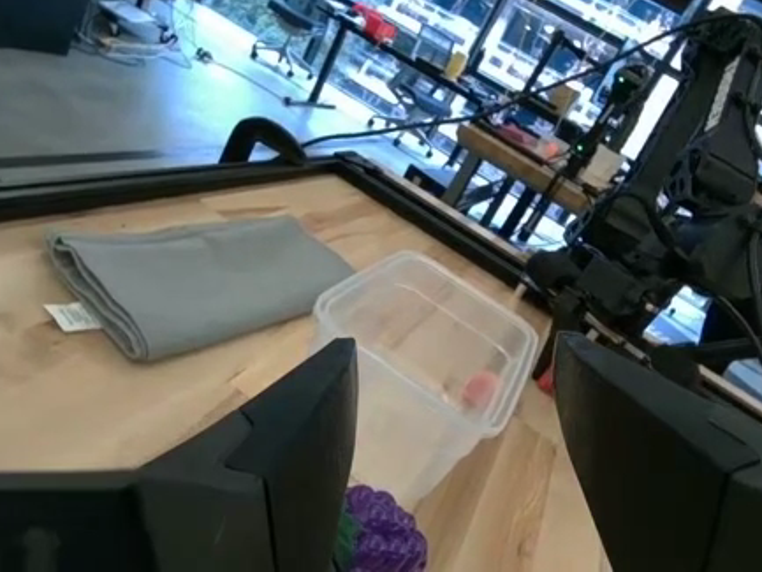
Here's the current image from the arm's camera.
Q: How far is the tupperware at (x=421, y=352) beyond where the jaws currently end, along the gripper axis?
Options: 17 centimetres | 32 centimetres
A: 32 centimetres
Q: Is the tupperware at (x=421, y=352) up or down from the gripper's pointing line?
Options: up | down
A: down
